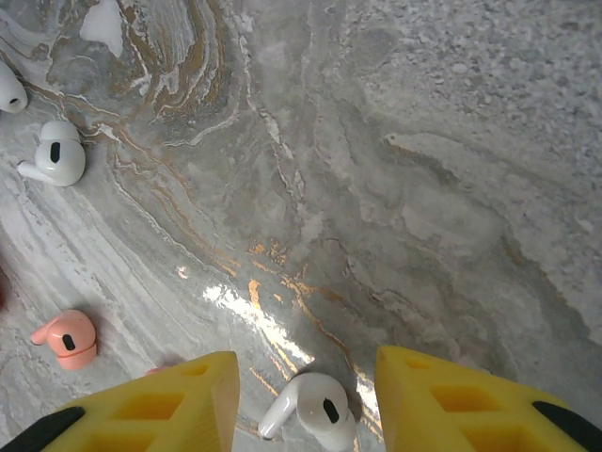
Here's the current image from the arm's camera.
Question: The salmon earbud near (66,337) is not as close as the loose white earbud near (315,407) to which side edge of the photo, right or left?
Answer: right

Question: Which direction, right or left as seen in the image, should the salmon earbud near (66,337) be nudged to get it closer to the loose white earbud near (315,407)?
Answer: right

